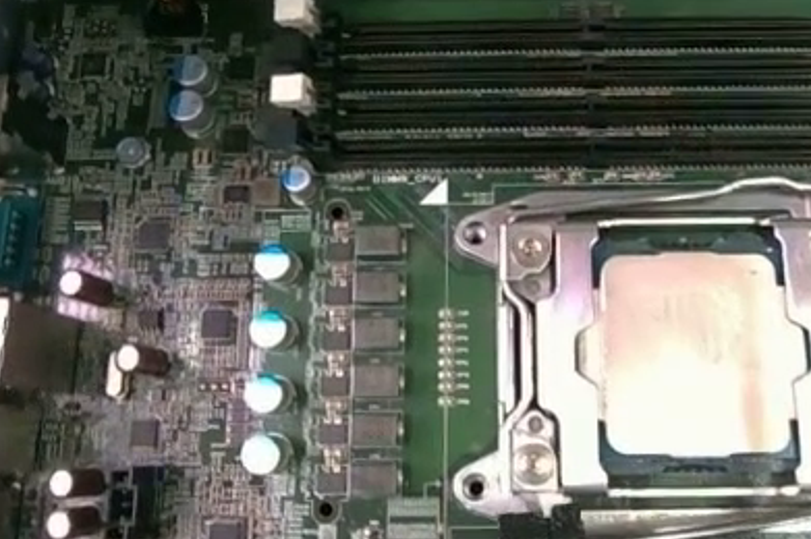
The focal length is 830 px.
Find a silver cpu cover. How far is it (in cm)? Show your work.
Position in the image: (726, 359)
Edges: (690, 192), (694, 505)
Span in the image = sqrt((694 - 690)^2 + (505 - 192)^2) = 313 px
Physical span ≈ 6.9 cm
Depth = focal length * physical span / span in the image = 830 * 6.9 / 313 = 18.3 cm
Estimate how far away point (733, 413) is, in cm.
17.2
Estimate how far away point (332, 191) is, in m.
0.193
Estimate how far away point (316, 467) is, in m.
0.178
